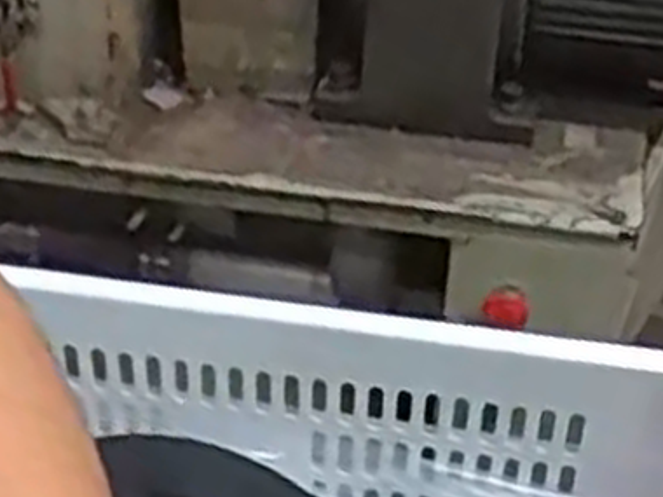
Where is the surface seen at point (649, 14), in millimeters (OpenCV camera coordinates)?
(271, -199, 1137)

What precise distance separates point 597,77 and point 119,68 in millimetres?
419

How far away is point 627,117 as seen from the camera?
120.3cm

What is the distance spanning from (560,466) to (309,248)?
68.2cm

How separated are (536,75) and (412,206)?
18.3 cm

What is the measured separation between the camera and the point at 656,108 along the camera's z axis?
3.981ft

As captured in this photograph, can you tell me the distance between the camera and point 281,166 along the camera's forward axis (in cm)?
118.5

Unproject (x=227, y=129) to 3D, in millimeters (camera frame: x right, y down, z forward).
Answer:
(-91, -105, 1197)

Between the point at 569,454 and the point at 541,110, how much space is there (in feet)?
1.76

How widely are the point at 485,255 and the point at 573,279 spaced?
7.8 centimetres

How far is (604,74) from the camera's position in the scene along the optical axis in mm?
1177

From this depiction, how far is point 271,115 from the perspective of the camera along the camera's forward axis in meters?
1.21

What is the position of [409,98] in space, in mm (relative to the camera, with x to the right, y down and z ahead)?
(71, -138, 1236)

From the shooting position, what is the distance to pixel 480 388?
2.477 feet

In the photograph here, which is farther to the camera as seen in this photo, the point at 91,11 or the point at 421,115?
the point at 421,115

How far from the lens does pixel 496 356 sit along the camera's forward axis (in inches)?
29.19

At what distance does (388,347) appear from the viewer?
75.5cm

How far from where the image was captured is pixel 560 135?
48.69 inches

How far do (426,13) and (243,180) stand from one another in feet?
0.74
